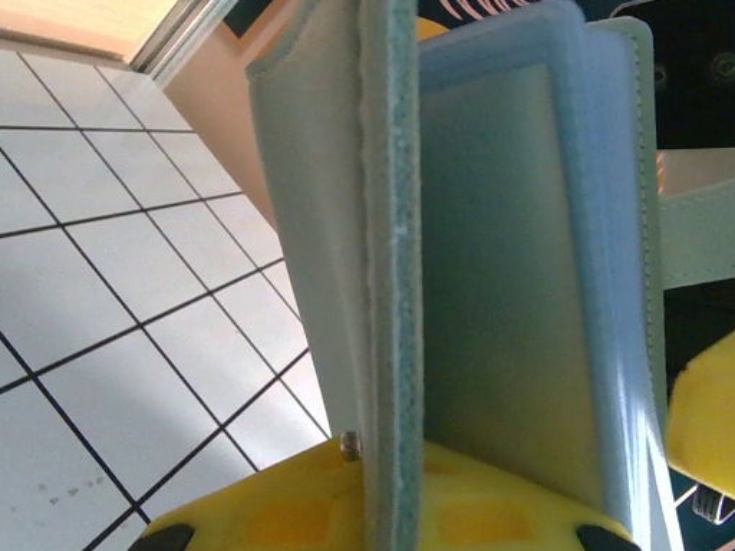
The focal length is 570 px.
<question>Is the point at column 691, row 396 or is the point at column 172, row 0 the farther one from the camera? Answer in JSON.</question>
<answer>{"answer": "point at column 172, row 0"}</answer>
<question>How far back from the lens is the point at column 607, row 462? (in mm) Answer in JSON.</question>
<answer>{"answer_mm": 64}</answer>
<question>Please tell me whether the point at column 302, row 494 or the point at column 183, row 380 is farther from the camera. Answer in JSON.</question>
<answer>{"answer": "point at column 183, row 380"}</answer>
